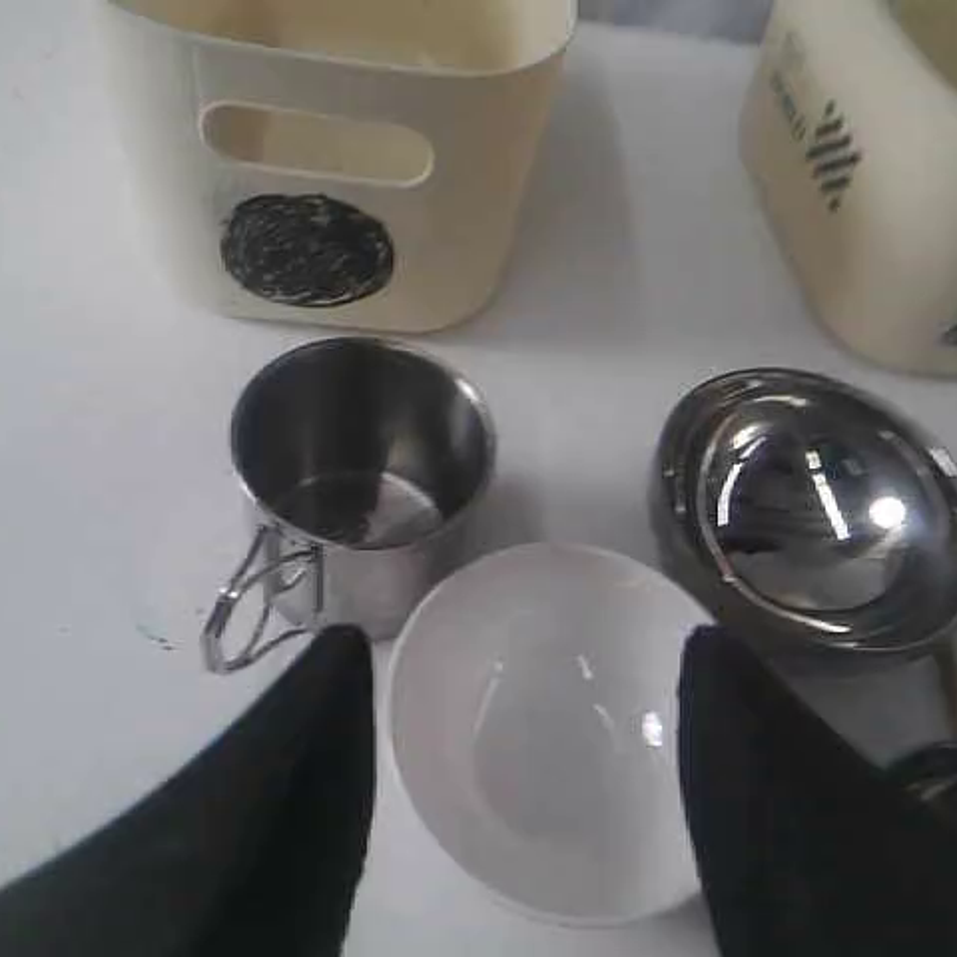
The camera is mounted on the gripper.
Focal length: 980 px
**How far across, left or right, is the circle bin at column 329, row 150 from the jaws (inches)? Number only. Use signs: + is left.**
3.4

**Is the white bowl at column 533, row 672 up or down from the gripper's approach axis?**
down

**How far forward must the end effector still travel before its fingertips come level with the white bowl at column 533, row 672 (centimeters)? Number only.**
19.1

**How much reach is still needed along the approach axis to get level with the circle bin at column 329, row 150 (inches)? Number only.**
14.2

